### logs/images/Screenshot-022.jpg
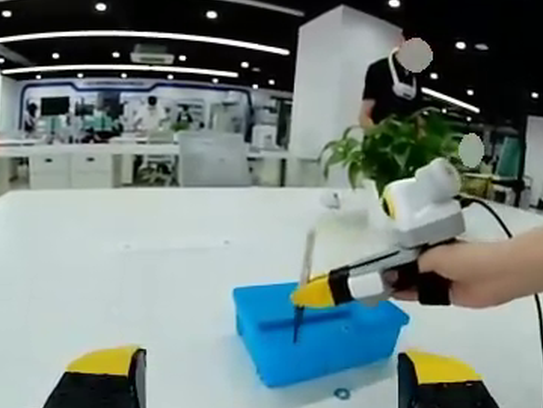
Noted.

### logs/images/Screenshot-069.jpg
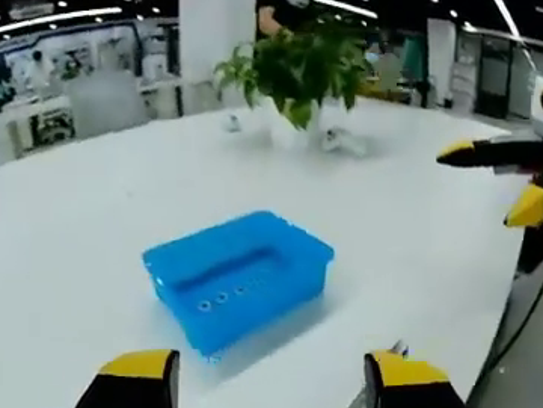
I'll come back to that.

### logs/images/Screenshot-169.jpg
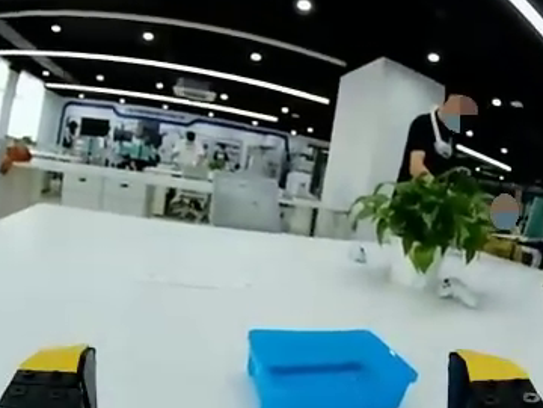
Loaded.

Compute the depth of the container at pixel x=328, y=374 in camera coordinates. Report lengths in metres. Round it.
0.4
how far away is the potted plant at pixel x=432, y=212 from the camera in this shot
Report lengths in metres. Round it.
0.7
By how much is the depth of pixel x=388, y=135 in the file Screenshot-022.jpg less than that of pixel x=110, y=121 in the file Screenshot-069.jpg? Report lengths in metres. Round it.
0.9
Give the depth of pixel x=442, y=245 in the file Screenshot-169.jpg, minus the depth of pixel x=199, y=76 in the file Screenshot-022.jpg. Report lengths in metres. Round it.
-4.4
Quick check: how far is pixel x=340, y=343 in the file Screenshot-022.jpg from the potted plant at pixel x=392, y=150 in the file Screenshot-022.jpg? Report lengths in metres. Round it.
0.5
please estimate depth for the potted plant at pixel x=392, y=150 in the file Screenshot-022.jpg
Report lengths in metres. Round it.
0.7
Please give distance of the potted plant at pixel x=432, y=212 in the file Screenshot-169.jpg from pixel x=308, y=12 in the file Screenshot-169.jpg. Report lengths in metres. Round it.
3.0
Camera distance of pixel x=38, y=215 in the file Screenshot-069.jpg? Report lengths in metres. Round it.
0.5
